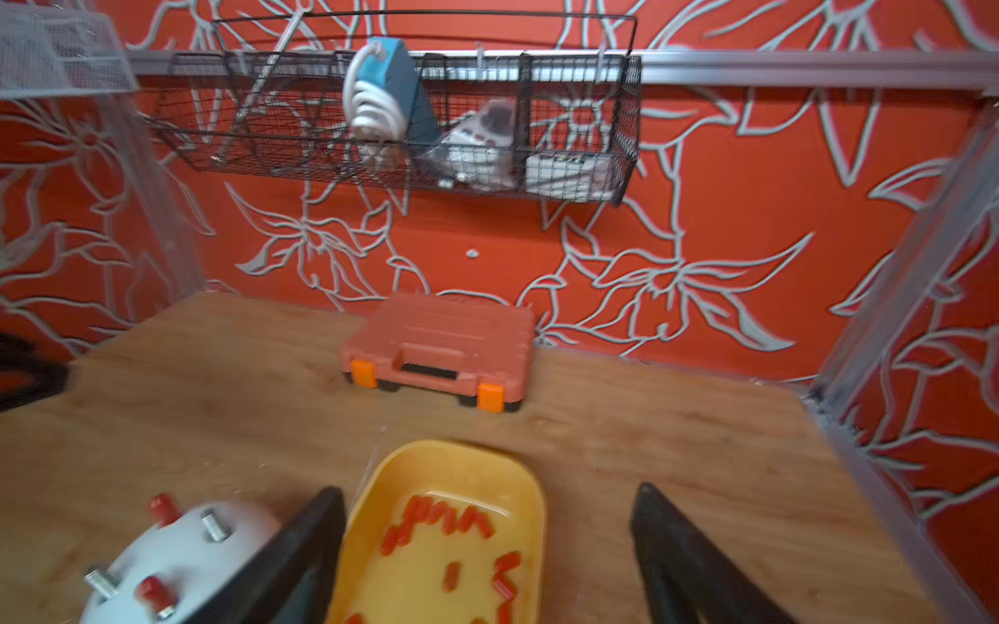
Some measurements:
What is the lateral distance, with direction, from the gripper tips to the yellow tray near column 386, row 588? left by 9.3 cm
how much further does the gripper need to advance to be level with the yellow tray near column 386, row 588 about 11.1 cm
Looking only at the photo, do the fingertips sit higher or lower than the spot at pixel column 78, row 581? higher
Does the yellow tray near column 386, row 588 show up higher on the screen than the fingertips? no
